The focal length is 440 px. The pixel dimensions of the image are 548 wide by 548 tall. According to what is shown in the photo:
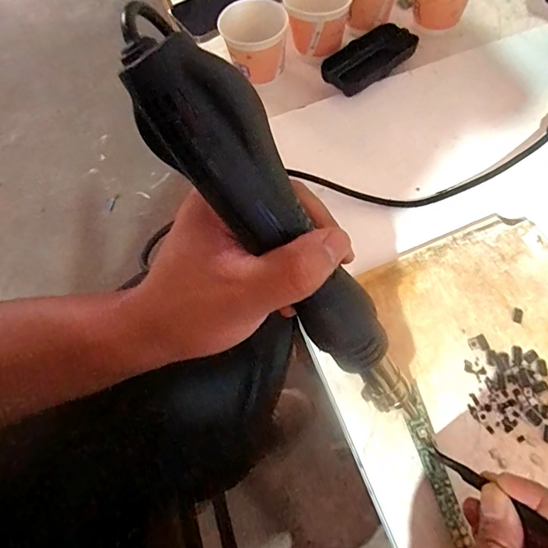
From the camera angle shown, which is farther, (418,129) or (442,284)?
(418,129)

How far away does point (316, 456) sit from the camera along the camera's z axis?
3.157ft

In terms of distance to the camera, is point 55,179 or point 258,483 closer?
point 258,483

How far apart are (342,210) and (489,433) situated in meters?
0.189

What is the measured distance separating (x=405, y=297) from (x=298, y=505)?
72.6 centimetres

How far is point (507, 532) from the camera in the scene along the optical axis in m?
0.234

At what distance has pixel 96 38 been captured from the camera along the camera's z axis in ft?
4.417

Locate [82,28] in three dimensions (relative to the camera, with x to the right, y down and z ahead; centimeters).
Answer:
(-63.3, -81.7, 137.2)

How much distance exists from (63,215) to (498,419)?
1151 mm

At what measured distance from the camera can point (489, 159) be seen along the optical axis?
394 mm

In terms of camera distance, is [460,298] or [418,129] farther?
[418,129]

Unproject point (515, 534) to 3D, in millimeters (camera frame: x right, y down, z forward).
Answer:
(116, 119, 233)

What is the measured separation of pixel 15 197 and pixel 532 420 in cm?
129.3

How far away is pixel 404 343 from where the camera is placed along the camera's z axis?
33.3 centimetres

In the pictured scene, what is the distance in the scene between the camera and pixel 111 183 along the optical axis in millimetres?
1240

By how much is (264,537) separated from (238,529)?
0.049 meters

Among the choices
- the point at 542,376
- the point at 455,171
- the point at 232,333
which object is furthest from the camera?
the point at 455,171

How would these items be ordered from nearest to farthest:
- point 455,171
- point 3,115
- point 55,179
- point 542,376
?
point 542,376 → point 455,171 → point 55,179 → point 3,115

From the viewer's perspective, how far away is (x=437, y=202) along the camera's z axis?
378mm

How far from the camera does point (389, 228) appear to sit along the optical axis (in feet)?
1.221

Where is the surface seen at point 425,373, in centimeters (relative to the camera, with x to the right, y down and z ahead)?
(10.7, 6.5, 32.6)

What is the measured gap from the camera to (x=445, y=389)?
321mm

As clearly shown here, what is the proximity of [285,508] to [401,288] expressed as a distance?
730 mm
